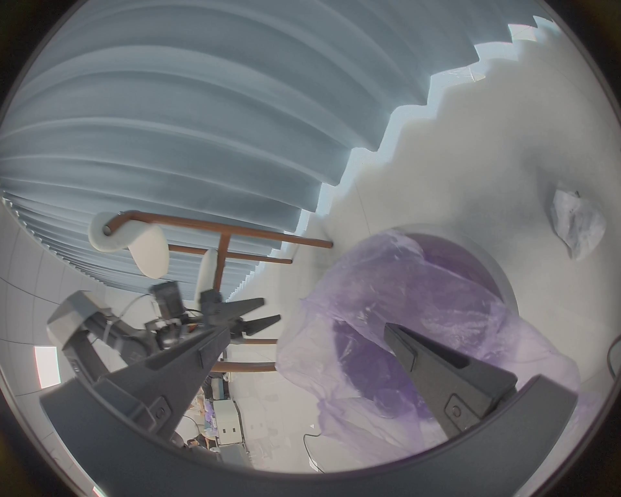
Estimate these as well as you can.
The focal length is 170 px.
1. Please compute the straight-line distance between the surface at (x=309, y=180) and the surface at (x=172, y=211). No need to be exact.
0.65 m.
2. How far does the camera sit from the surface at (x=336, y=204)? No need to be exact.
0.67 m.
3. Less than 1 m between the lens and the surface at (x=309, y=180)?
Yes.
